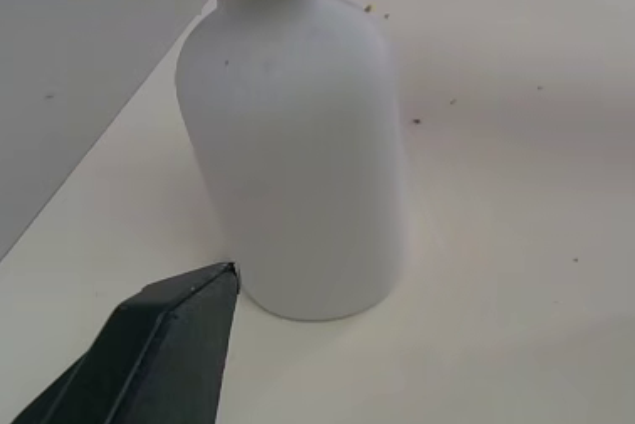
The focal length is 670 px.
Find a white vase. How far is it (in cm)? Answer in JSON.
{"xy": [286, 96], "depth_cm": 20.5}
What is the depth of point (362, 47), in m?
0.217
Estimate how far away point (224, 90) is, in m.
0.204
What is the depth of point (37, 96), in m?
0.431
